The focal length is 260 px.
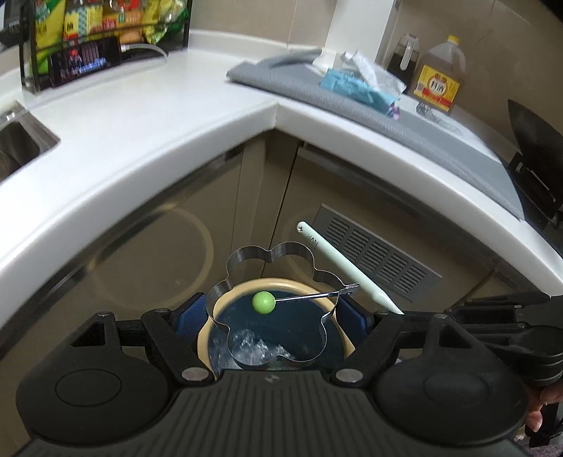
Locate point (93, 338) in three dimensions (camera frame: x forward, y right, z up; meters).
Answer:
(0.075, -0.067, -0.039)

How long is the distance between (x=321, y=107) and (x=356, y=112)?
0.159ft

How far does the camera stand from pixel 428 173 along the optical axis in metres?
0.26

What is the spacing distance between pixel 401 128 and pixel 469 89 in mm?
613

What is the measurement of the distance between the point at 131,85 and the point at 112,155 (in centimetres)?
21.1

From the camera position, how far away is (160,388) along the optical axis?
0.05 metres

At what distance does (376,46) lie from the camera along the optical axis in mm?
547

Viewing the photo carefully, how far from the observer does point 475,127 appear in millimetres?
558

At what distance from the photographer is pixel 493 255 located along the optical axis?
26.9 centimetres

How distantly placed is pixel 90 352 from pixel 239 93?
33.5cm

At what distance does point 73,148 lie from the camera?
0.18 metres

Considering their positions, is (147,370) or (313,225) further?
(313,225)

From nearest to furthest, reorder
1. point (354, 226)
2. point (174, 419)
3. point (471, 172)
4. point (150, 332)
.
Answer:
point (174, 419) < point (150, 332) < point (471, 172) < point (354, 226)

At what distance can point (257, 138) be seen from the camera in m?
0.33

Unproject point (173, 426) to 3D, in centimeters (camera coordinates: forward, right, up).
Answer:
(4.0, -2.1, -3.9)

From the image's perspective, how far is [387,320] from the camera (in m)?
0.09

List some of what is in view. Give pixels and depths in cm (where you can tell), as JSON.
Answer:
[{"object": "white counter", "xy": [148, 116], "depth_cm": 23.4}, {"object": "white crinkled wrapper", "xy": [373, 72], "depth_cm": 39.1}, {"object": "green ball", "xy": [271, 299]}, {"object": "crumpled blue wrapper", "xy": [355, 88], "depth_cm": 32.4}]

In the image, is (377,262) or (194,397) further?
(377,262)
